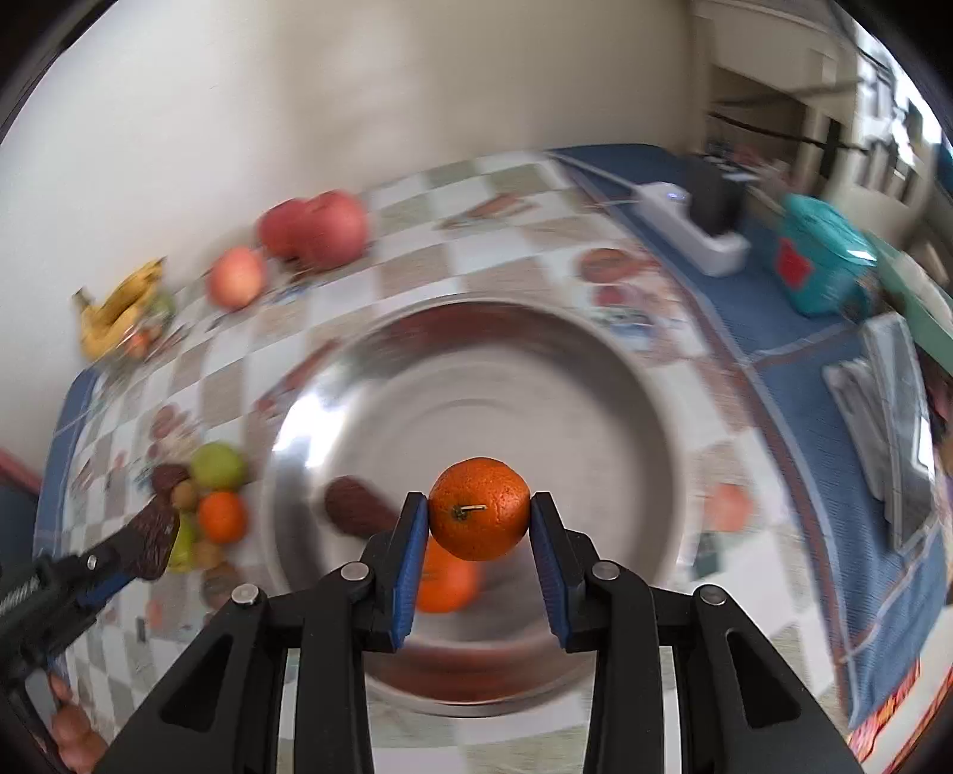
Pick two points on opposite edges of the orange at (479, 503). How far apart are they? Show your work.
True size: about 3.3 cm
Edges: (479, 457), (479, 560)
Apparent size = 560 - 457 = 103 px
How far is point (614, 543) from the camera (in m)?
0.169
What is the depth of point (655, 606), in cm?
6.4
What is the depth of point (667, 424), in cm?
16.4
